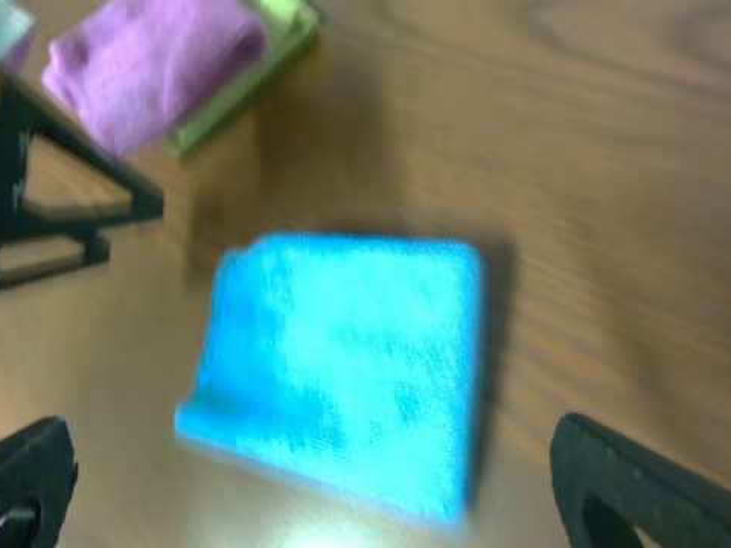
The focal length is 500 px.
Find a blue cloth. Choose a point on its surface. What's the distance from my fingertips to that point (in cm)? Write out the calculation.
Where the fingertips would meet: at (303, 453), depth: about 9.5 cm
Blue cloth: at (334, 395), depth: about 24.4 cm
Forward = object depth - fingertip depth = 24.4 - 9.5 = 14.9 cm
Right of the fingertips: about 1.5 cm
Down from the fingertips: about 2.6 cm
Total distance = sqrt(forward^2 + right^2 + down^2) = sqrt(14.9^2 + 1.5^2 + 2.6^2) = 15.2 cm
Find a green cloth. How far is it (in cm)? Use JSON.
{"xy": [189, 136], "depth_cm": 38.7}
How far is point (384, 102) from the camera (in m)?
0.337
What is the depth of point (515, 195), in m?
0.277
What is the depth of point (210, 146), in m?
0.397
